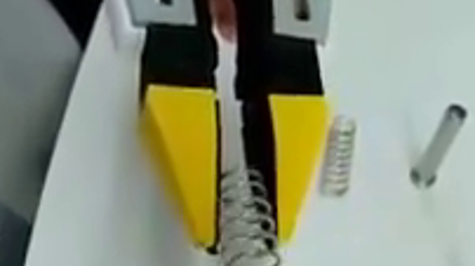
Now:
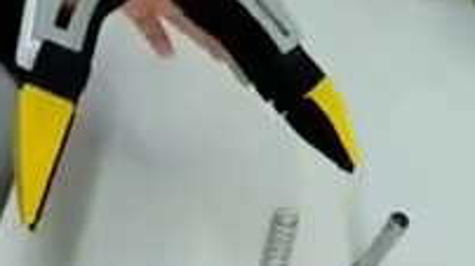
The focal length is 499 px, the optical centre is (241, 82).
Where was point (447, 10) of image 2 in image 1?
out of view
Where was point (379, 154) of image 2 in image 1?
[432, 76]
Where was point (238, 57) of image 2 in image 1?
moved
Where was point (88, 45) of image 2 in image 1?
moved
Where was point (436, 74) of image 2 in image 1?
out of view
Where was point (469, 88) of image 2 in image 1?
out of view
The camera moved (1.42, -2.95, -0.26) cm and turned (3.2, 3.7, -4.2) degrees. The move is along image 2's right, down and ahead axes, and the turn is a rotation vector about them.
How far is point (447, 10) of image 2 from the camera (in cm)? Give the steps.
Match in image 1: out of view, so can't triangulate
Estimated depth ≈ 58.8 cm
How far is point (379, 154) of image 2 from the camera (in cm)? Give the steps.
Match in image 1: (432, 76)
Lens distortion: too large to triangulate
Estimated depth ≈ 36.9 cm
